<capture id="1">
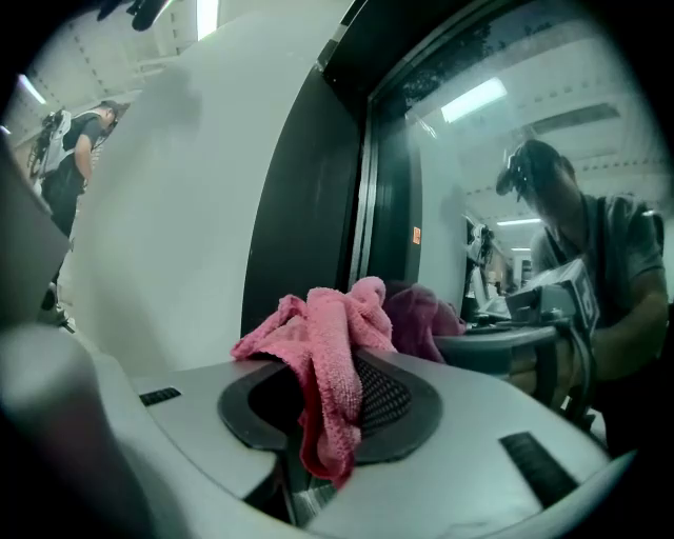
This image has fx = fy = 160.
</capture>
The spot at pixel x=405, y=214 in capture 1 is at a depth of 20.3 cm.
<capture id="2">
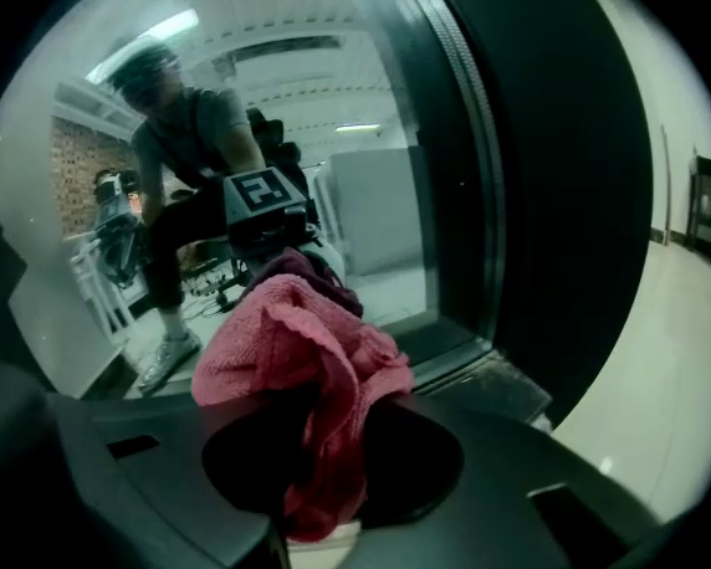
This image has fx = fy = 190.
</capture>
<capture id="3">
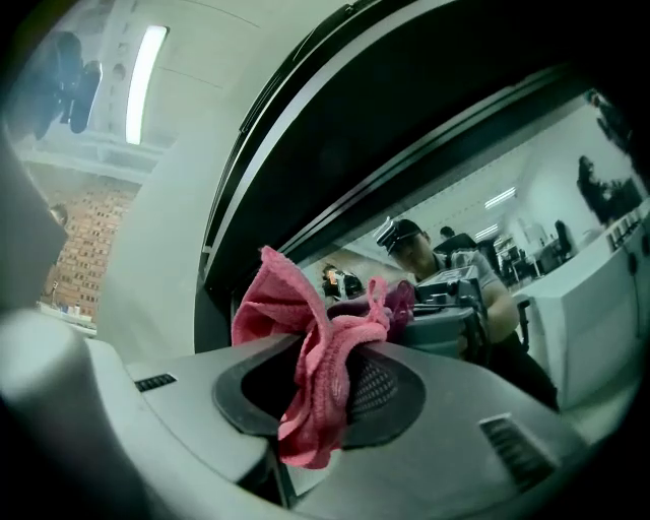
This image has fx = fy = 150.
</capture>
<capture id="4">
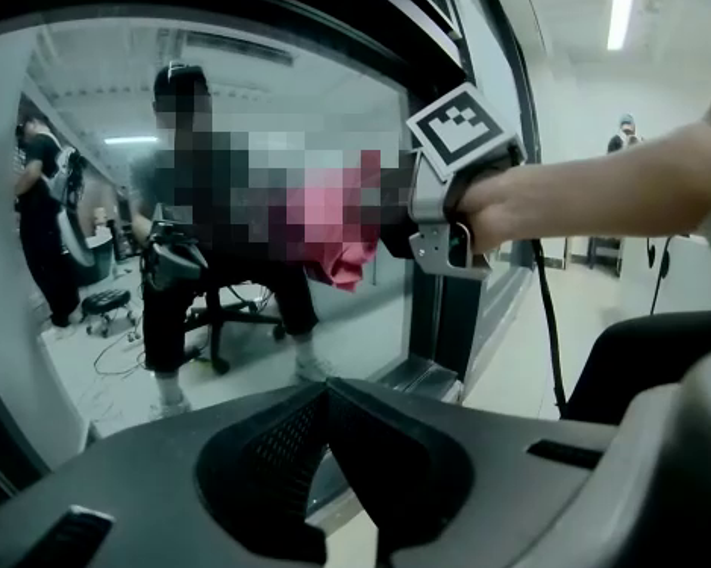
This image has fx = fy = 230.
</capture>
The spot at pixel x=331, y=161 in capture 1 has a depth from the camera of 15.6 cm.
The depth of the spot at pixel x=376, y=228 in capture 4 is 24.6 cm.
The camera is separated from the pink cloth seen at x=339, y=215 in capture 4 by 23.6 cm.
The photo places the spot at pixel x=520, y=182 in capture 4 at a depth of 15.2 cm.
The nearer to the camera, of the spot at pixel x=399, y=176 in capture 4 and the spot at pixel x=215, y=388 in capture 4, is the spot at pixel x=399, y=176 in capture 4.
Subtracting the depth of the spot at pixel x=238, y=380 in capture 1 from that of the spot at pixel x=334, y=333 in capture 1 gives 3.0 cm.
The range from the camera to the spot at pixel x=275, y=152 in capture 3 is 9.5 cm.
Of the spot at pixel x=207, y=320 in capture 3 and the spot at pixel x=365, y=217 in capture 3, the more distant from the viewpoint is the spot at pixel x=207, y=320 in capture 3.
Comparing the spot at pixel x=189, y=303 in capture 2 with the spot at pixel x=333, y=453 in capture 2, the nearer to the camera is the spot at pixel x=333, y=453 in capture 2.
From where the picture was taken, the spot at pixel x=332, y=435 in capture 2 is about 7.4 cm away.
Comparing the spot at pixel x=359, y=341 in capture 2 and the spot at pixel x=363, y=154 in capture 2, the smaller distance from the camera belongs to the spot at pixel x=359, y=341 in capture 2.
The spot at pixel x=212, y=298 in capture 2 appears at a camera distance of 100.8 cm.
